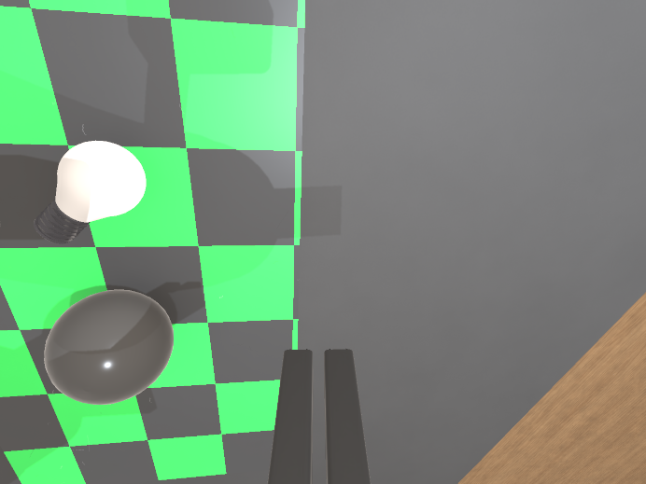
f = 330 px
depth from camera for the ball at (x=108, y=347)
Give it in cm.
It's about 14.8 cm away.

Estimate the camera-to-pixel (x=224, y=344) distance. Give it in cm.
Its depth is about 21.7 cm.

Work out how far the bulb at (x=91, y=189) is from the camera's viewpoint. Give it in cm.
13.4 cm from the camera.

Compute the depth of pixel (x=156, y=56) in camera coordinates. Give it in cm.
It's 14.5 cm away.

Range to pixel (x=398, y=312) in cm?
Pixel (x=398, y=312) sits about 22.5 cm away.

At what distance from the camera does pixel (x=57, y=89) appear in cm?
Pixel (x=57, y=89) sits about 14.6 cm away.

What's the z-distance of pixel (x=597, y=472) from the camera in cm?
Looks like 170.7 cm.

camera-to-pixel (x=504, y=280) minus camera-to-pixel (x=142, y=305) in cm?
Pixel (x=504, y=280) is 5.8 cm farther back.

